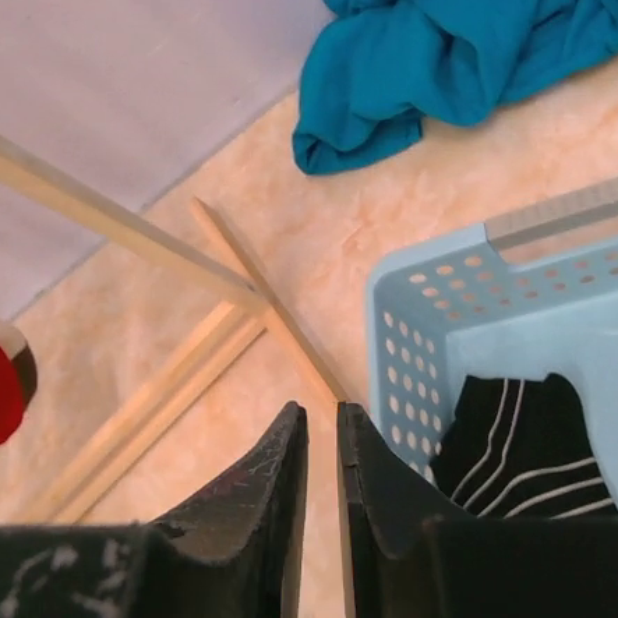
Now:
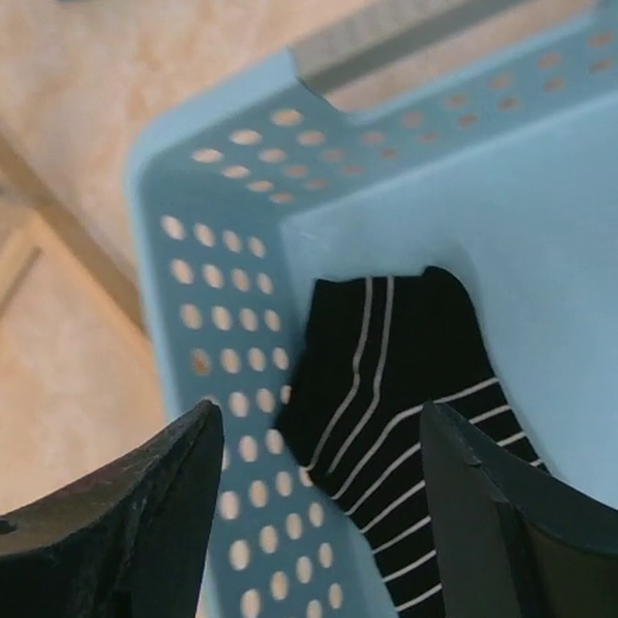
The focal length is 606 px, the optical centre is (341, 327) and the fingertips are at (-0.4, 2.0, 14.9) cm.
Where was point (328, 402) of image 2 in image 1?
[467, 460]
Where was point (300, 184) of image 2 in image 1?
[468, 308]
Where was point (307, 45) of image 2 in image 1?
[494, 221]
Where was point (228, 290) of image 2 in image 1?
[412, 367]
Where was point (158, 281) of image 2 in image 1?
[378, 349]
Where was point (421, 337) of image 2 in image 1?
[541, 423]
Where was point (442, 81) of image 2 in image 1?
[573, 252]
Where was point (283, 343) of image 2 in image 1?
[440, 414]
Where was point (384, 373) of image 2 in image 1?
[510, 445]
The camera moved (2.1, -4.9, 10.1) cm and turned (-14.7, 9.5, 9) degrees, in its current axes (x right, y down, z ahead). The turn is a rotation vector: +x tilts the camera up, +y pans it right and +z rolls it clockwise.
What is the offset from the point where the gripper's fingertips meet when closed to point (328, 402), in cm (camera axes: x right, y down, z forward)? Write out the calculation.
Match in image 1: (467, 460)
Lens distortion: small
Corrected for the turn = (467, 460) rotated by (14.7, -9.5, -9) degrees = (370, 289)
Disparity in y = 289 - 402 = -113 px
Pixels from centre = 289 - 327 = -38 px
Depth = (focal length * move down - pixels from centre * move ahead) / disparity = (606 * (-4.9) - (-38) * 10.1) / (-113) = (-2969.4 - (-383.8)) / (-113) = -2585.6 / (-113) = 22.9 cm
Right of the camera = (x - centre x) * depth / focal length = (328 - 341) * 22.9 / 606 = -0.5 cm
Down from the camera = (y - centre y) * depth / focal length = (402 - 327) * 22.9 / 606 = 2.8 cm
From the fingertips = (right, down, depth) - fingertips = (-0.5, 2.8, 22.9) - (-0.4, 2.0, 14.9) = (-0.1, 0.8, 8.0) cm
Would closing now pinch that exact spot? no
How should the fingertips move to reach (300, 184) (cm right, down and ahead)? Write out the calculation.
Match in image 1: (468, 308)
Lens distortion: small
Corrected for the turn = (468, 308) rotated by (14.7, -9.5, -9) degrees = (352, 137)
Disparity in x = 352 - 300 = 52 px
Pixels from centre = 352 - 341 = 11 px
Depth = (focal length * move right - pixels from centre * move ahead) / disparity = (606 * 2.1 - 11 * 10.1) / 52 = (1272.6 - 111.1) / 52 = 1161.5 / 52 = 22.3 cm
Right of the camera = (x - centre x) * depth / focal length = (300 - 341) * 22.3 / 606 = -1.5 cm
Down from the camera = (y - centre y) * depth / focal length = (184 - 327) * 22.3 / 606 = -5.3 cm
From the fingertips = (right, down, depth) - fingertips = (-1.5, -5.3, 22.3) - (-0.4, 2.0, 14.9) = (-1.1, -7.3, 7.4) cm
Would closing now pinch that exact spot? no
